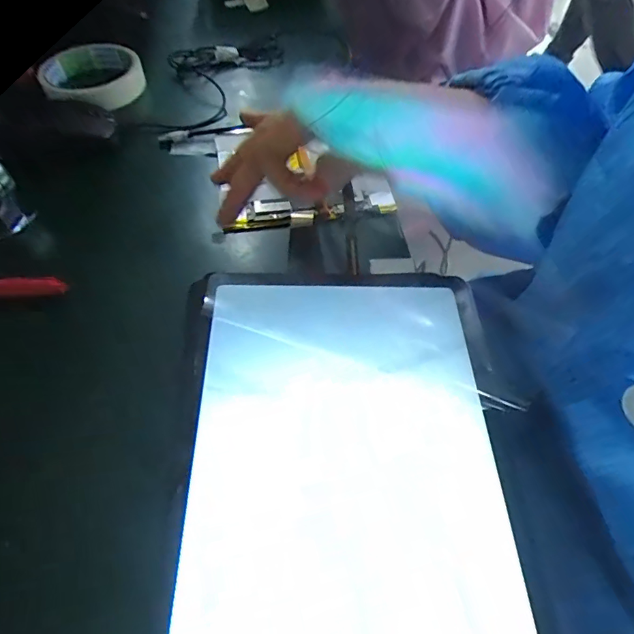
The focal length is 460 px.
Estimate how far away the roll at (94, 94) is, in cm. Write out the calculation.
Edges: (41, 64), (146, 86)
Actual size ≈ 10.0 cm
Size in pixels = sqrt((146 - 41)^2 + (86 - 64)^2) = 107 px
Depth = focal length * actual size / size in pixels = 460 * 10.0 / 107 = 43.0 cm
